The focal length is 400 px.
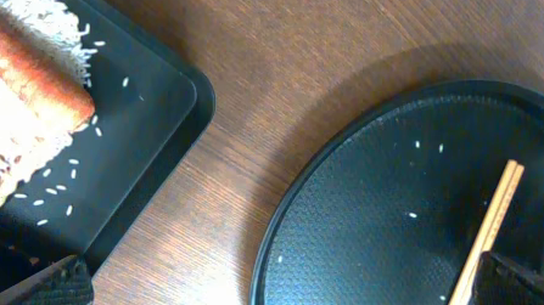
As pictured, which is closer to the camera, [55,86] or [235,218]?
[55,86]

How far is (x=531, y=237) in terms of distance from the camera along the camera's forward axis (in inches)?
15.02

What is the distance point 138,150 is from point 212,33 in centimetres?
9.7

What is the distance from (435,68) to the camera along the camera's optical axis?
0.318 m

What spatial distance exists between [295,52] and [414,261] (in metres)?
0.217

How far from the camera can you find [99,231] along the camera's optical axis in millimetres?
291

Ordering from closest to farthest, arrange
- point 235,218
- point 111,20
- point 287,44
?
point 111,20, point 287,44, point 235,218

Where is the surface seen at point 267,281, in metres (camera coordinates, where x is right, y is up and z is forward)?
(-0.004, -0.106, 0.332)

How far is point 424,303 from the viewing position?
0.372m

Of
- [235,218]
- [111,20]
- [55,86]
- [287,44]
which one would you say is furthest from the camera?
[235,218]

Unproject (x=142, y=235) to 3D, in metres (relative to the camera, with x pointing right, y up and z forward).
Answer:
(-0.096, -0.061, 0.301)

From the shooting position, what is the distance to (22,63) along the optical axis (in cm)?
22.5

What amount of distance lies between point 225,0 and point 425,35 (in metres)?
0.161

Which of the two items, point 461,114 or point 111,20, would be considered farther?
point 461,114

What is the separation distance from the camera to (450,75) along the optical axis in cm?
32.4

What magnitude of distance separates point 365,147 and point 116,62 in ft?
0.642

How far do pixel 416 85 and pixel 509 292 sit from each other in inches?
10.32

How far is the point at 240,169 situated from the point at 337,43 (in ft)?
0.398

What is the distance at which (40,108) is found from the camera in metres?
0.231

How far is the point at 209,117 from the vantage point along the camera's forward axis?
0.276m

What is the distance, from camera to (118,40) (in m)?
0.260

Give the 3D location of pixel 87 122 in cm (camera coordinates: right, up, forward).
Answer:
(-12.4, 2.1, 26.9)

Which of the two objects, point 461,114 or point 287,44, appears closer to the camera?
point 287,44
